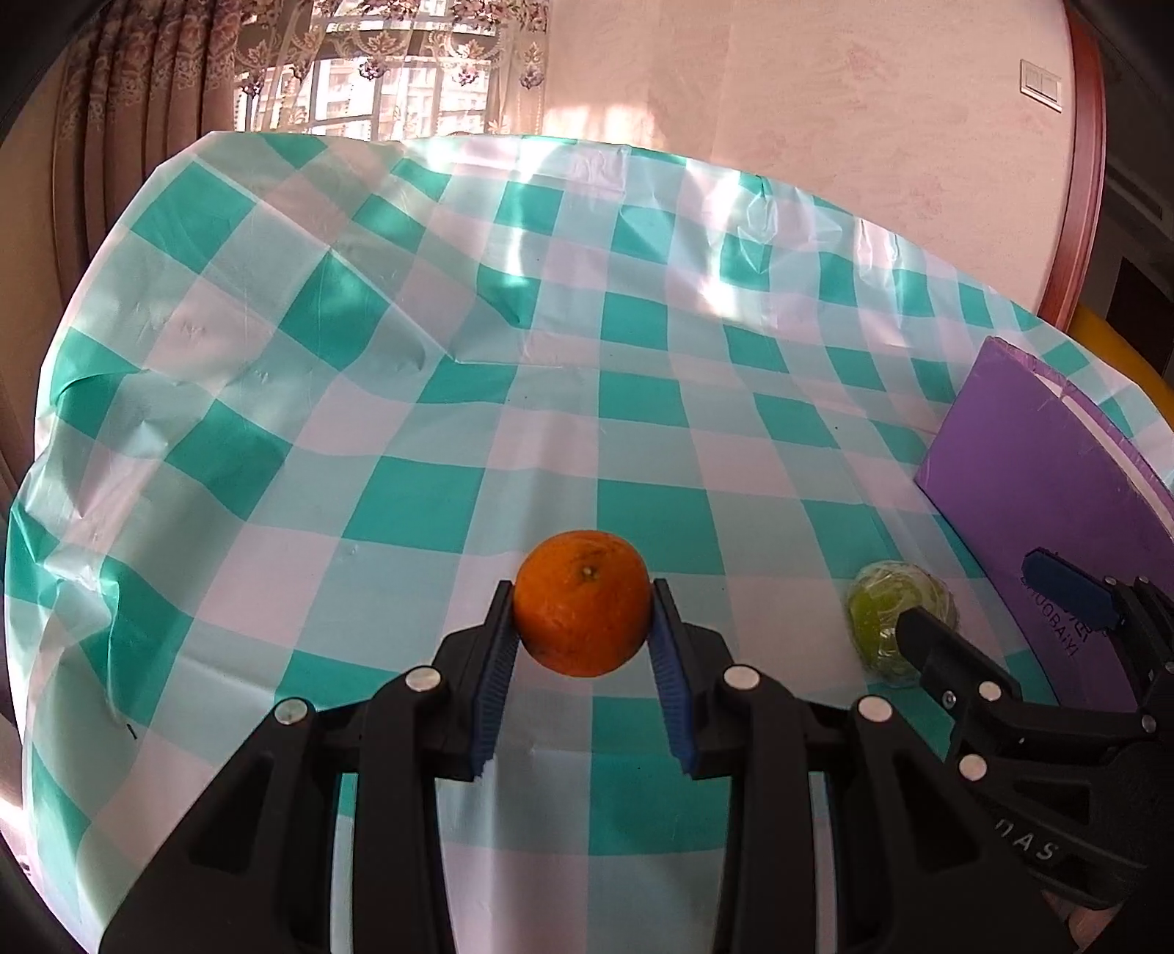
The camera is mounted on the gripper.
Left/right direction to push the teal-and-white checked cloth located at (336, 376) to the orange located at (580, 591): right.
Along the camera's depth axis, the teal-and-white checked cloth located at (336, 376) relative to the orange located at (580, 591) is farther.
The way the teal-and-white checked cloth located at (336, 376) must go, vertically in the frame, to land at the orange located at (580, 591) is down.
